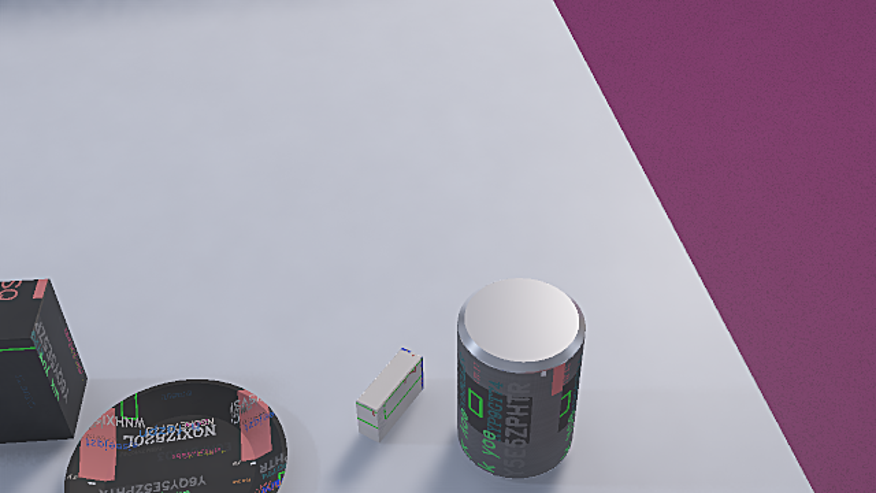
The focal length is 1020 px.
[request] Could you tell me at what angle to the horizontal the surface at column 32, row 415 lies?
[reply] Roughly 90 degrees
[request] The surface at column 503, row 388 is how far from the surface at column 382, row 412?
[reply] Roughly 4.0 inches
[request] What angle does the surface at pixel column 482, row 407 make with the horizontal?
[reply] Roughly 90 degrees
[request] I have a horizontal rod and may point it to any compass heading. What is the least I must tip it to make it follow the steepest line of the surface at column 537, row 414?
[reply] Roughly 90 degrees
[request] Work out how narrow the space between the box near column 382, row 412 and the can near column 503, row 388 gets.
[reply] Roughly 1.3 inches
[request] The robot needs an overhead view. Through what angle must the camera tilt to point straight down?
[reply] Roughly 47 degrees
